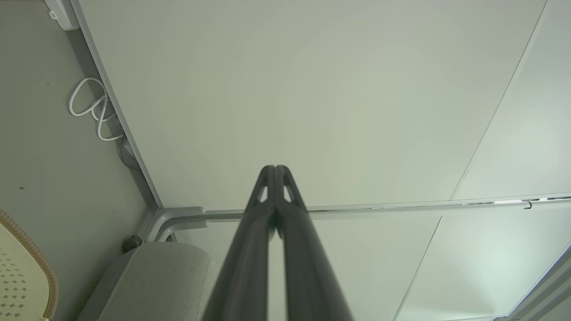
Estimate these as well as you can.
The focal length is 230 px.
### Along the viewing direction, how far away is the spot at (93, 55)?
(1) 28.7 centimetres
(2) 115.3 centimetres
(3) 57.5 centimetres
(3)

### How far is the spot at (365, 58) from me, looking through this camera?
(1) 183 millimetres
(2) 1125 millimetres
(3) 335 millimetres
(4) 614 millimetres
(4)

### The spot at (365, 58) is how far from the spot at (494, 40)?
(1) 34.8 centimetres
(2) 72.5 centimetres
(1)

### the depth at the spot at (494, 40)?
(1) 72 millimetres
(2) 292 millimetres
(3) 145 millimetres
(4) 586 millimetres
(4)

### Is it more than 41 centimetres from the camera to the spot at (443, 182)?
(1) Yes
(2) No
(1)

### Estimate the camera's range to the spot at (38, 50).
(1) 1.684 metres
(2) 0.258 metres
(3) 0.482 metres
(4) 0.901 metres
(3)

